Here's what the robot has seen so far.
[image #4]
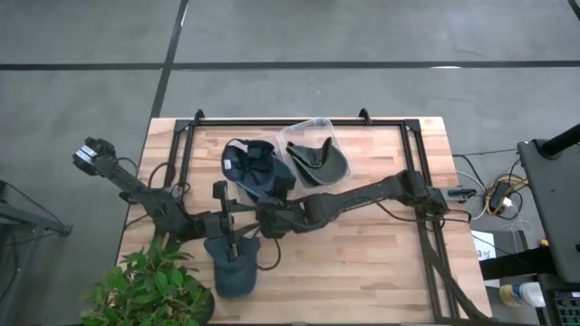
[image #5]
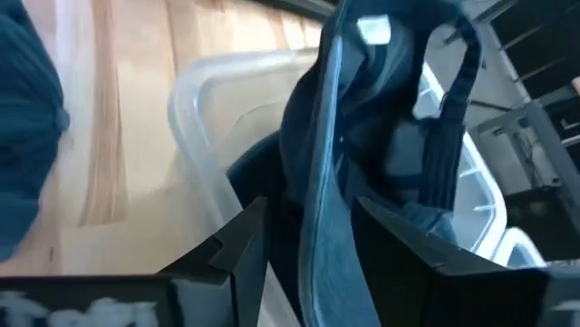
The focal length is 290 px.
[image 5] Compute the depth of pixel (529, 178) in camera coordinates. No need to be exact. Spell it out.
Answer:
two thousand three hundred seventy-one millimetres
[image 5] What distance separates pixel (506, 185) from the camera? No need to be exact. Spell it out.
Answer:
two thousand four hundred ninety-two millimetres
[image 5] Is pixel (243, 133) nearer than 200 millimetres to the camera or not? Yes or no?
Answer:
no
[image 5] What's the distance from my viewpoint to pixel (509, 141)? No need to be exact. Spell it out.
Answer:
two thousand four hundred ninety-six millimetres
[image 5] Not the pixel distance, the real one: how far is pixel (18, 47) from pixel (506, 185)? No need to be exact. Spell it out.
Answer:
three thousand eighty millimetres
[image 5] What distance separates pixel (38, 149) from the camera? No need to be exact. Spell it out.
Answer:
two hundred seventeen millimetres
